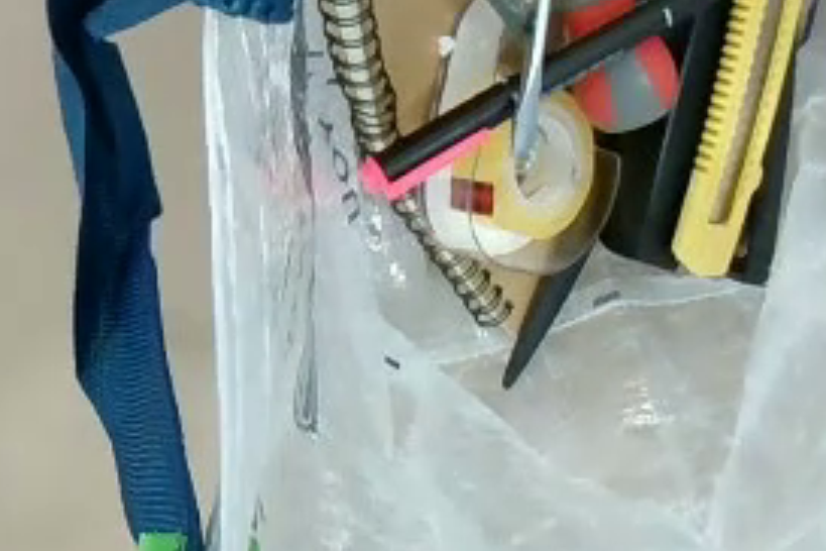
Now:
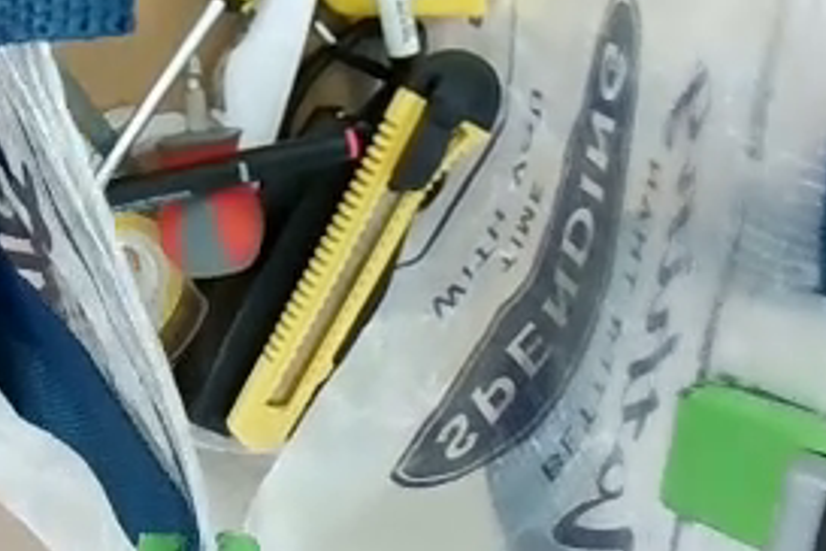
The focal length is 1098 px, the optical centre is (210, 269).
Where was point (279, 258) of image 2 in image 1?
[688, 83]
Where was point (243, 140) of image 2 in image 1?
out of view
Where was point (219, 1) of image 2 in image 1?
out of view
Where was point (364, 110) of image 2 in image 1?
out of view
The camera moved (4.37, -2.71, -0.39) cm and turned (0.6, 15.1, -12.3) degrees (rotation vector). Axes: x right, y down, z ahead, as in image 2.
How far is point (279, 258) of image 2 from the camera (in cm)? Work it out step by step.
In image 1: (688, 83)
Lens distortion: too large to triangulate
Depth ≈ 32.8 cm
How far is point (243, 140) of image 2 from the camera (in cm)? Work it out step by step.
In image 1: out of view, so can't triangulate
Depth ≈ 34.0 cm
